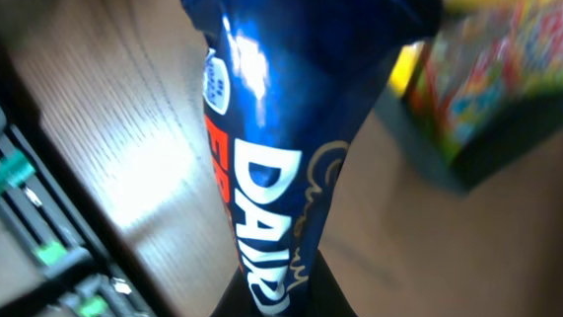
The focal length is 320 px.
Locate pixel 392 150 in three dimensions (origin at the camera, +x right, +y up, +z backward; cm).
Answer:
(10.5, 0.8, -30.3)

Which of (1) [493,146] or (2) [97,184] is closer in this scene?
(1) [493,146]

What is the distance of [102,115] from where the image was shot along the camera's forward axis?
0.306m

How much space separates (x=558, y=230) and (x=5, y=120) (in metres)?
0.529

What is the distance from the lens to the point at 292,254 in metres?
0.069

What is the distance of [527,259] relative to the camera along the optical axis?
30.9cm

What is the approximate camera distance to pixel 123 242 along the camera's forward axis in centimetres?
31.8

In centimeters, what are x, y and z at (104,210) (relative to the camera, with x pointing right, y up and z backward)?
(-17.7, -5.2, -31.5)

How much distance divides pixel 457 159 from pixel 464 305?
5.78 inches

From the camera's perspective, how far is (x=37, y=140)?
311 millimetres

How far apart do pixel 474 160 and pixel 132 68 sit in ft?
1.077

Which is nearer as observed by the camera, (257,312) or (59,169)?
(257,312)

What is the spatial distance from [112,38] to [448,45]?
0.299m

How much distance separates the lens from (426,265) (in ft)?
1.023

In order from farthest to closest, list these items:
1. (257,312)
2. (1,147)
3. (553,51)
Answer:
1. (1,147)
2. (553,51)
3. (257,312)

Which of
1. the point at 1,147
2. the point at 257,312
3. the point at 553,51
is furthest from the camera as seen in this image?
the point at 1,147

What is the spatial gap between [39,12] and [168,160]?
18.6 cm

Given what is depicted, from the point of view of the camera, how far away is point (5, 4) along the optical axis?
300 mm

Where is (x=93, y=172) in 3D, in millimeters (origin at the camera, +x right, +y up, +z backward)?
(-186, -14, -312)

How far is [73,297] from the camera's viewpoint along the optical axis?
0.307m

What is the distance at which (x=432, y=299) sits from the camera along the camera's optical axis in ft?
1.032

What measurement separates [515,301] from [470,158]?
0.503 ft
